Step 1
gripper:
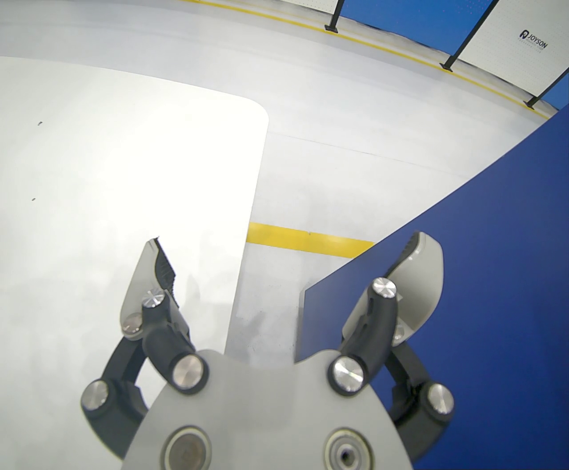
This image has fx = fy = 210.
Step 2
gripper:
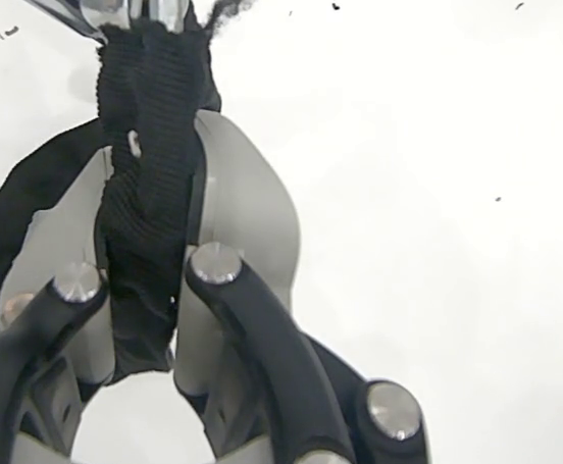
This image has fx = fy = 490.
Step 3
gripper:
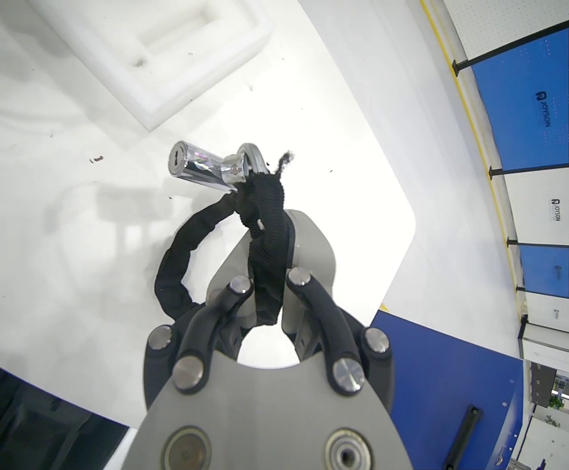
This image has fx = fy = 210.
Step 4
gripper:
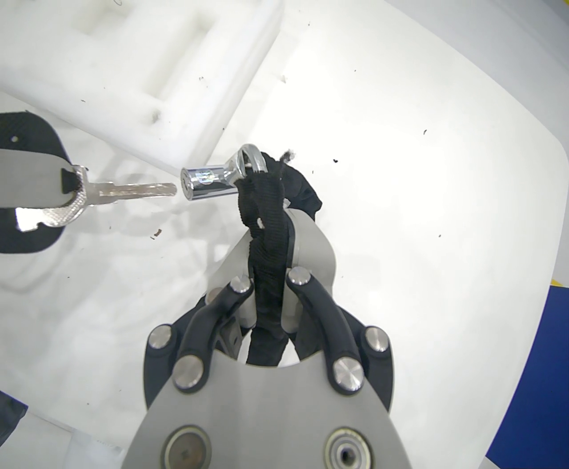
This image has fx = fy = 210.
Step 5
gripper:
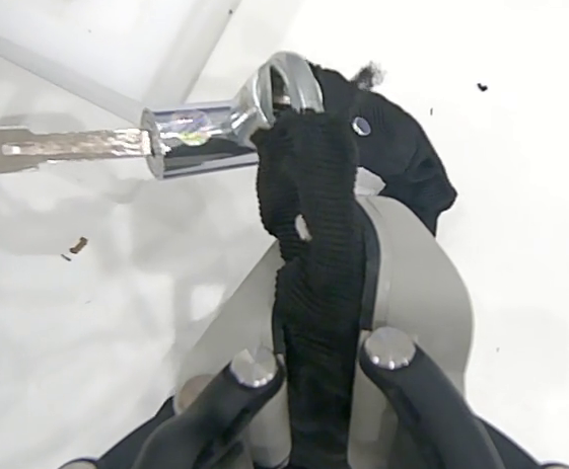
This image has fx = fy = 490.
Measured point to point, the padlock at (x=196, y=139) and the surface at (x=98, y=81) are 7.2 centimetres apart.
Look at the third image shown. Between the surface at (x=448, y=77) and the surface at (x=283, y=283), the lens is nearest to the surface at (x=283, y=283).
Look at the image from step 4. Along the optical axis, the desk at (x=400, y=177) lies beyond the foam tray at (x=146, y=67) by 6.8 centimetres.
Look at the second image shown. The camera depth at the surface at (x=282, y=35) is 29.0 centimetres.
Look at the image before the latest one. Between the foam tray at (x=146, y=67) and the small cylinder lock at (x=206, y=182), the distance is 15.4 centimetres.
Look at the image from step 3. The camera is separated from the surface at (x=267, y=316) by 10.1 centimetres.
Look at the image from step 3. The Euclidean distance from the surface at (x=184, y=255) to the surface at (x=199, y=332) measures 20.1 centimetres.
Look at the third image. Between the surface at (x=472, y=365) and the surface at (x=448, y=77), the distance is 257.5 centimetres.
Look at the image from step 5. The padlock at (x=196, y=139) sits 12.3 centimetres from the camera.
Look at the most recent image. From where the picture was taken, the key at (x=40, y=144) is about 11.4 centimetres away.
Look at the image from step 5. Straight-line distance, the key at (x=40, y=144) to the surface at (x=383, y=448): 9.7 centimetres.
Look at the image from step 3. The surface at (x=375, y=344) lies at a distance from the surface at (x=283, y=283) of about 4.0 centimetres.
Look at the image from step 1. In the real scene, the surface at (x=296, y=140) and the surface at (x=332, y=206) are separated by 46.9 centimetres, point to point.
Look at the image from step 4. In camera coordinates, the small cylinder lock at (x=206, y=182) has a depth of 10.9 centimetres.
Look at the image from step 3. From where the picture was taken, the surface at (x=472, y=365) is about 44.1 centimetres away.
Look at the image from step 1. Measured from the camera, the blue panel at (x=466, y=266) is 19.4 centimetres away.
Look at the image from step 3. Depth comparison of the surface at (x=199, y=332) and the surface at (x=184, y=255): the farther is the surface at (x=184, y=255).
